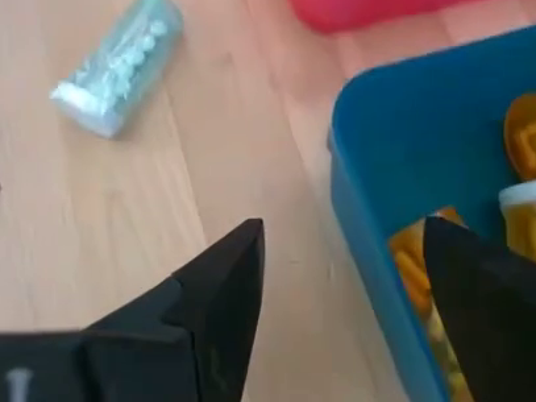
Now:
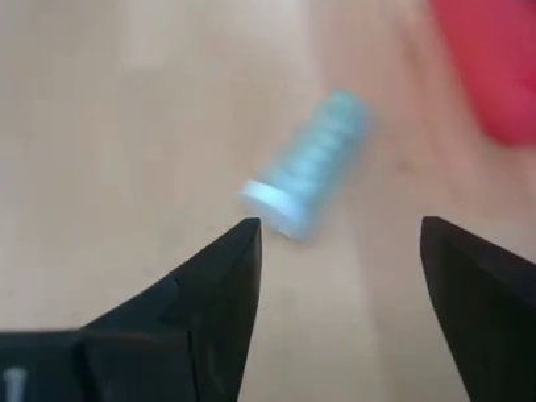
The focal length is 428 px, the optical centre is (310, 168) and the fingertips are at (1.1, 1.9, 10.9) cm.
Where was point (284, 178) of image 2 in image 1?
[98, 81]
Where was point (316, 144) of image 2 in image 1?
[133, 46]
